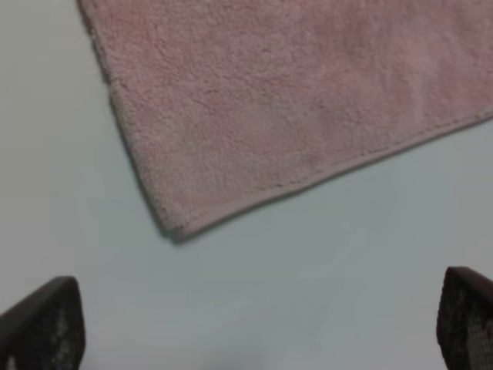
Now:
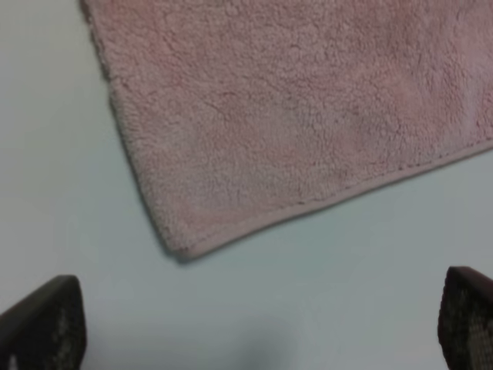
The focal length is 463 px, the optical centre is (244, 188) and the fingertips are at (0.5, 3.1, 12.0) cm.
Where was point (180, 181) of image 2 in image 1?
[174, 168]
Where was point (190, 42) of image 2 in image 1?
[178, 49]
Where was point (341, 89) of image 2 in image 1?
[308, 86]
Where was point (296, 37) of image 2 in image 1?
[267, 43]
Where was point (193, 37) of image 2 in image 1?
[180, 44]
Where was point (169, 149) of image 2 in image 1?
[163, 139]
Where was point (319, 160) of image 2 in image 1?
[292, 148]
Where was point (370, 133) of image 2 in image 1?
[334, 123]
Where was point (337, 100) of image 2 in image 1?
[305, 95]
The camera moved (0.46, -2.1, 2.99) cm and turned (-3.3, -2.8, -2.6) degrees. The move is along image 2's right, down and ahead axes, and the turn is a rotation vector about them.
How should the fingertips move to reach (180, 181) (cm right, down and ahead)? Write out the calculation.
Same point in image 1: (174, 168)
Lens distortion: small
Corrected for the turn = (174, 168) rotated by (3.3, 2.8, 2.6) degrees = (198, 139)
Disparity in y = 139 − 181 = -42 px
Pixels from centre = 139 − 188 = -49 px
Depth = (focal length × move down − pixels from centre × move ahead) ÷ disparity = (463 × (-2.1) − (-49) × 2.99) ÷ (-42) = (-972.3 − (-146.51)) ÷ (-42) = -825.79 ÷ (-42) = 19.7 cm
Right of the camera = (x − centre x) × depth ÷ focal length = (180 − 244) × 19.7 ÷ 463 = -2.7 cm
Down from the camera = (y − centre y) × depth ÷ focal length = (181 − 188) × 19.7 ÷ 463 = -0.3 cm
Offset = (right, down, depth) − fingertips = (-2.7, -0.3, 19.7) − (0.5, 3.1, 12.0) = (-3.2, -3.4, 7.7) cm
Would the fingertips close on that exact spot? no
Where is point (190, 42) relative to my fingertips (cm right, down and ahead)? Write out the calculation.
Same point in image 1: (178, 49)
Lens distortion: small
Corrected for the turn = (178, 49) rotated by (3.3, 2.8, 2.6) degrees = (207, 18)
Disparity in y = 18 − 42 = -24 px
Pixels from centre = 18 − 188 = -170 px
Depth = (focal length × move down − pixels from centre × move ahead) ÷ disparity = (463 × (-2.1) − (-170) × 2.99) ÷ (-24) = (-972.3 − (-508.3)) ÷ (-24) = -464 ÷ (-24) = 19.3 cm
Right of the camera = (x − centre x) × depth ÷ focal length = (190 − 244) × 19.3 ÷ 463 = -2.3 cm
Down from the camera = (y − centre y) × depth ÷ focal length = (42 − 188) × 19.3 ÷ 463 = -6.1 cm
Offset = (right, down, depth) − fingertips = (-2.3, -6.1, 19.3) − (0.5, 3.1, 12.0) = (-2.8, -9.2, 7.3) cm
Would the fingertips close on that exact spot? no
